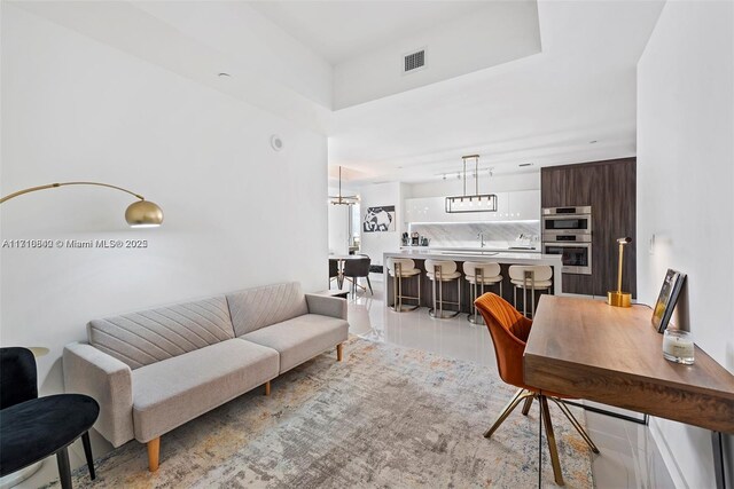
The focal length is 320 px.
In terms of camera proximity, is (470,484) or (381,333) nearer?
(470,484)

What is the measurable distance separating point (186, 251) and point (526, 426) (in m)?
3.12

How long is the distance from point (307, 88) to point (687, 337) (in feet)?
10.9

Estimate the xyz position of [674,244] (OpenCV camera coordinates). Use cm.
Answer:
(176, 0, 180)

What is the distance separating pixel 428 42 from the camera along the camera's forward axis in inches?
114

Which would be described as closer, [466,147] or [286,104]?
[286,104]

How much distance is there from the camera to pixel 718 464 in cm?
118

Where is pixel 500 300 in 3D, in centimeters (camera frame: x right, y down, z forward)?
(99, 42, 235)

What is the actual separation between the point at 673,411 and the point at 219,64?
345 cm

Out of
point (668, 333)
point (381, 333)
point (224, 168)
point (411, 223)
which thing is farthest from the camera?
point (411, 223)

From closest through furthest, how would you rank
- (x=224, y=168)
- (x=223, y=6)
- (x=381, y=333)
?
(x=223, y=6) < (x=224, y=168) < (x=381, y=333)

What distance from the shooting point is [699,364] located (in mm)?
1286

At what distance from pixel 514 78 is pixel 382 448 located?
10.5ft

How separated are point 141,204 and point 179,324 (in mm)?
1027

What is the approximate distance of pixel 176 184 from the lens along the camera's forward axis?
9.14 ft

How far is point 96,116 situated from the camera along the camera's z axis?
2293mm

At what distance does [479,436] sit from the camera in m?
2.16

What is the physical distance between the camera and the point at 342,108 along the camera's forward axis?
3.49m

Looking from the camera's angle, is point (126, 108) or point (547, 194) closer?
point (126, 108)

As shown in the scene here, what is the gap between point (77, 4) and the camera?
6.37ft

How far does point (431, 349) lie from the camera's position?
12.2 feet

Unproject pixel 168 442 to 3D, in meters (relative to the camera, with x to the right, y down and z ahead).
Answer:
(-1.35, 1.35, 2.14)

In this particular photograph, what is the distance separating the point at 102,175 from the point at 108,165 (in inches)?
3.6
